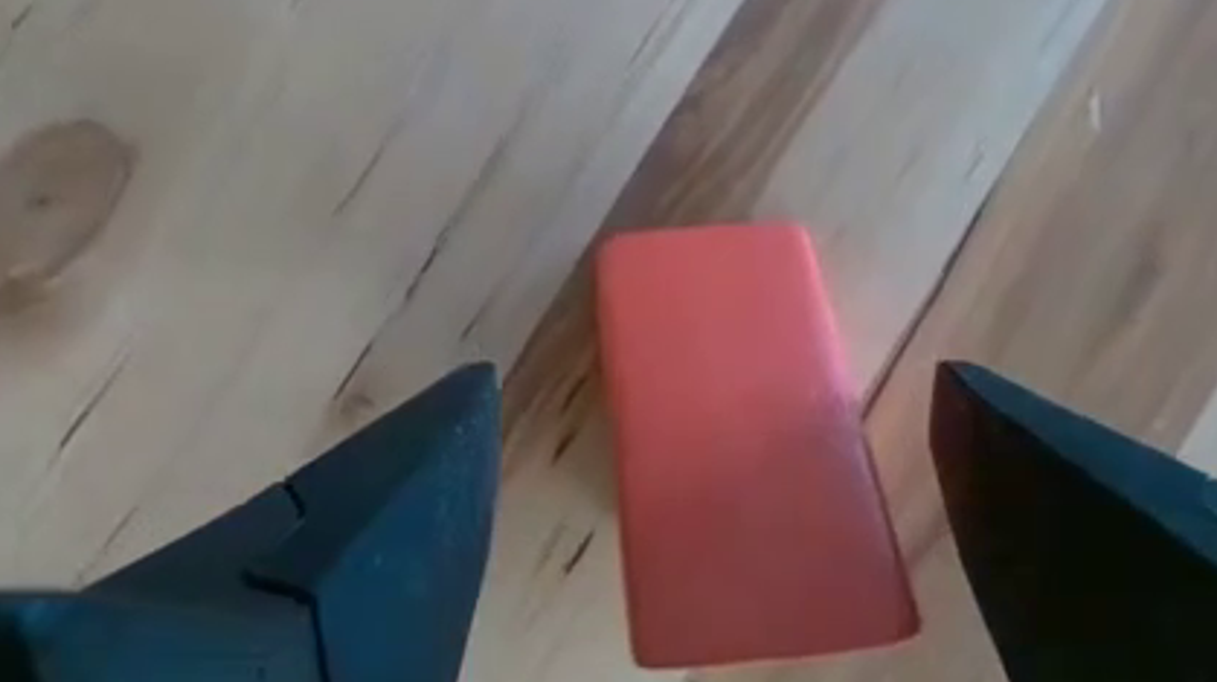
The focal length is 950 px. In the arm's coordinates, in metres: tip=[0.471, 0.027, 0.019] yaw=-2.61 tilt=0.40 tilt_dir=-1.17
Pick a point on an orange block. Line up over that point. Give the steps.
Orange block: at (756, 541)
Where the gripper would land: (728, 398)
Gap right in the image ≈ 0.001 m
Gap up in the image ≈ -0.014 m
Image right, in the arm's axes = (cos(yaw), sin(yaw)) = (cos(-2.61), sin(-2.61)) = (-0.862, -0.507)
Image up, in the arm's axes = (-sin(yaw), cos(yaw)) = (0.507, -0.862)
Move = gap right × image right + gap up × image up = 0.001 × (-0.862, -0.507) + (-0.014) × (0.507, -0.862) = (-0.008, 0.012) m
Goal = tip + move = (0.471, 0.027) + (-0.008, 0.012) = (0.463, 0.039) m
Length of the move = √((-0.008)² + 0.012²) = 0.014 m
Lined up to begin with (within 0.02 m)? 0.014 < 0.02, so yes
